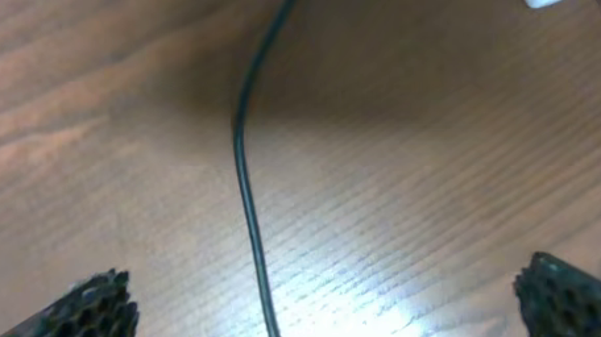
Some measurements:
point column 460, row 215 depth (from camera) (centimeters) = 20.2
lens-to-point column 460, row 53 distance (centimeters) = 20.2
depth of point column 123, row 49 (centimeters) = 20.3
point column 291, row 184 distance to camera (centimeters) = 20.3
